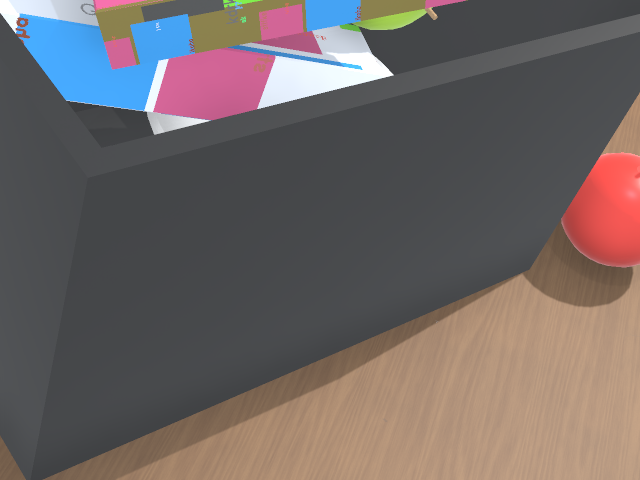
Q: Along the viewing direction, how far away is pixel (101,99)? (in inches) Just the number.
A: 18.6
Q: How far would I have to move to get from pixel (635,123) to pixel (123,437) in a straight line? (in inches) Just the number.
A: 17.4
Q: closer one? pixel (332,295) / pixel (635,123)
A: pixel (332,295)
Q: What's the depth to pixel (225,25)? (in inches) Just the number.
A: 17.5
Q: How far does the camera sit from pixel (123,437)? (in inches) Just the number.
A: 17.9
Q: need distance pixel (332,295) to pixel (101,99)
(in inches) Just the number.
A: 5.1
Q: Find which of pixel (394,44) and pixel (341,308) lies farther from the camera.
A: pixel (394,44)
